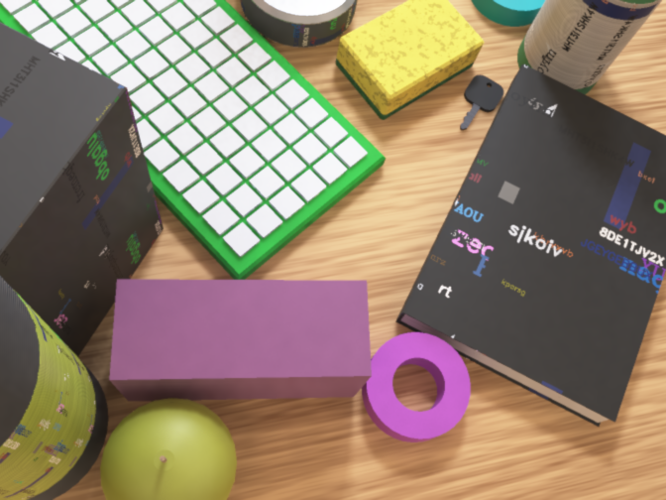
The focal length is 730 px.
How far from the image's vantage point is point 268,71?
498 mm

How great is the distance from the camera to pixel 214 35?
50.7 centimetres

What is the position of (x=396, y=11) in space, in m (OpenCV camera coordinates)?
(0.045, -0.167, 0.512)

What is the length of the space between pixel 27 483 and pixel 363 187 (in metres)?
0.270

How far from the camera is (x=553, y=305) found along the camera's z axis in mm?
456

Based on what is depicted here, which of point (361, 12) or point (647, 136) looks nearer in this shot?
point (647, 136)

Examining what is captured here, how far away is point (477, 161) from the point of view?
19.16 inches

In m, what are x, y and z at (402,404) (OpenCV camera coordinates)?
(0.043, 0.094, 0.446)

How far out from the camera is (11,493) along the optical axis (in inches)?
13.10

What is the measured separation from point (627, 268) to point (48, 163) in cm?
35.5

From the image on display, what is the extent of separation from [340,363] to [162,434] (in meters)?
0.096

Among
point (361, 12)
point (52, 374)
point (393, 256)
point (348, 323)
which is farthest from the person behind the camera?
point (361, 12)

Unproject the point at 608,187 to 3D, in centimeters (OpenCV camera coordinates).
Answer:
(18.7, -4.3, 49.1)

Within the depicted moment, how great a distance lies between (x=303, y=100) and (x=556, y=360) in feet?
0.774

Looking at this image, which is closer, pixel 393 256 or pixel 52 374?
pixel 52 374

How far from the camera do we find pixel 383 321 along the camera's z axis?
0.463 metres

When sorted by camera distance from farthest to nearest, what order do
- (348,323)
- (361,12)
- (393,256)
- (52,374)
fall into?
(361,12) → (393,256) → (348,323) → (52,374)

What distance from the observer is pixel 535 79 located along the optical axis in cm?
51.6

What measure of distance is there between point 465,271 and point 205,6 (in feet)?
0.840

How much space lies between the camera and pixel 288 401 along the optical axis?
17.26 inches

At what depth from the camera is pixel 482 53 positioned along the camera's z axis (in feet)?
1.792

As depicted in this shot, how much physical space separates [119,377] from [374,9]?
0.333 m
